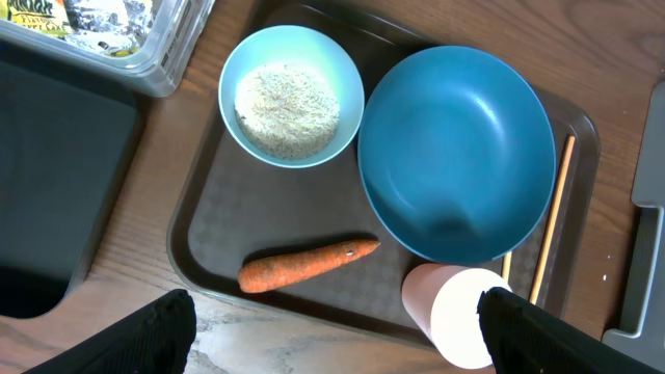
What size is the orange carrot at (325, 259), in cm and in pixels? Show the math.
Actual size ≈ 12.9 cm
Opposite edges: (239, 281), (377, 246)
Size in pixels = sqrt((377 - 239)^2 + (281 - 246)^2) = 142 px
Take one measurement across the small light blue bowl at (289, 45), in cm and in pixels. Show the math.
Actual size ≈ 12.1 cm
Opposite edges: (218, 97), (364, 97)
Size in pixels = 364 - 218 = 146 px
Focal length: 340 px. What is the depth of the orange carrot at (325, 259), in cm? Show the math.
Depth = focal length * actual size / size in pixels = 340 * 12.9 / 142 = 30.9 cm
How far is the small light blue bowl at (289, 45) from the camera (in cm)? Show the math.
Depth = focal length * actual size / size in pixels = 340 * 12.1 / 146 = 28.2 cm
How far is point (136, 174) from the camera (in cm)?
29.5
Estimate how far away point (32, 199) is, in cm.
27.5
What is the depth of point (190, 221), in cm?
29.9
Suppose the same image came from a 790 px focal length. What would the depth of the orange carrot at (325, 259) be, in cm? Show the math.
Depth = focal length * actual size / size in pixels = 790 * 12.9 / 142 = 71.8 cm
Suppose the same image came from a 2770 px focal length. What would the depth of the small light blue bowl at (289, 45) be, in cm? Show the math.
Depth = focal length * actual size / size in pixels = 2770 * 12.1 / 146 = 229.6 cm
